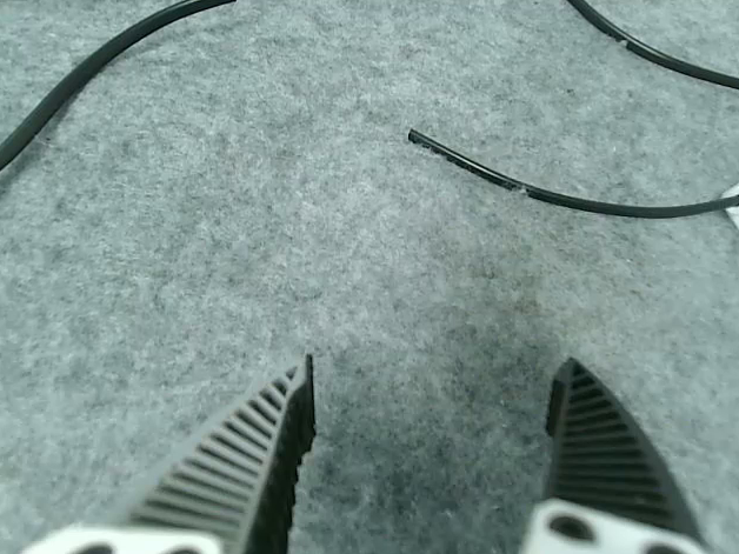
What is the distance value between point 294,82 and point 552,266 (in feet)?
0.388

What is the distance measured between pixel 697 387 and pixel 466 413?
83 mm

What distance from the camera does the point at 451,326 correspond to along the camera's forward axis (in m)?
0.177

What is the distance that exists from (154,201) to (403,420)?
0.354 ft

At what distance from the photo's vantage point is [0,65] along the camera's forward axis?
186 mm

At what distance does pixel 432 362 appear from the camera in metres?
0.171

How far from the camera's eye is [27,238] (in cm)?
16.5

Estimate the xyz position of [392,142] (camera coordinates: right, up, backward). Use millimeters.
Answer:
(9, 51, -201)

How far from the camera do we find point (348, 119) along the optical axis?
201 millimetres

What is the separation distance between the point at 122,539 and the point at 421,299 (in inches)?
4.80

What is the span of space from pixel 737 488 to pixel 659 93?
0.164 meters

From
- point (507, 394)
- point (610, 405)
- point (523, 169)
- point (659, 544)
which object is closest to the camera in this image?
point (659, 544)

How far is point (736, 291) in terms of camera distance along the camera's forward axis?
0.199 metres

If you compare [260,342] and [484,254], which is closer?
[260,342]

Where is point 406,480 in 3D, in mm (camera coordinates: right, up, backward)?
(11, -60, -156)

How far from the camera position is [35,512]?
13.8 cm

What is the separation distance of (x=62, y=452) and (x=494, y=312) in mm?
136

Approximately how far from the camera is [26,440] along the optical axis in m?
0.144

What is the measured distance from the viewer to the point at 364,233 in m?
0.184

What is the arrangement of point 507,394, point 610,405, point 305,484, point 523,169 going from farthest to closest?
point 523,169 > point 507,394 > point 305,484 > point 610,405

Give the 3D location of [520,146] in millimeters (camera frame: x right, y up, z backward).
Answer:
(60, 52, -211)

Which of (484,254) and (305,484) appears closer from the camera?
(305,484)

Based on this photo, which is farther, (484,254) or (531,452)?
(484,254)
